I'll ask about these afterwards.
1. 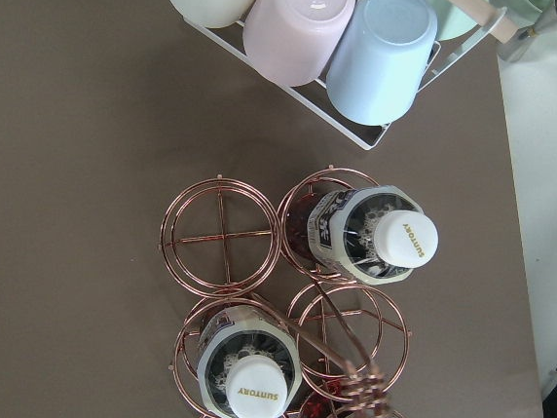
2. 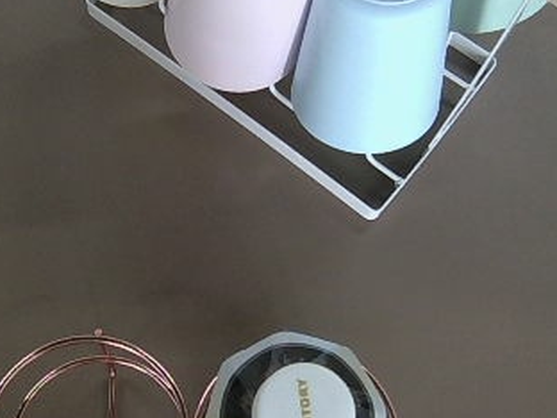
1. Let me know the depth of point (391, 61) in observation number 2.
14.8 inches.
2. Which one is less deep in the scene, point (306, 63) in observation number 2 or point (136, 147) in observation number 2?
Point (306, 63) in observation number 2.
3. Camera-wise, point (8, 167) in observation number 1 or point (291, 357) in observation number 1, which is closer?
Point (291, 357) in observation number 1.
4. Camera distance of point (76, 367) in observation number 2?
18.0 inches.
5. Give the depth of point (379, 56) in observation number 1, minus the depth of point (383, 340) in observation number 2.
-6.8 inches.
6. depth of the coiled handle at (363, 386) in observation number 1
10.2 inches.
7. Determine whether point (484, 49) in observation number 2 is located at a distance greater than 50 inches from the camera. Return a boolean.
False
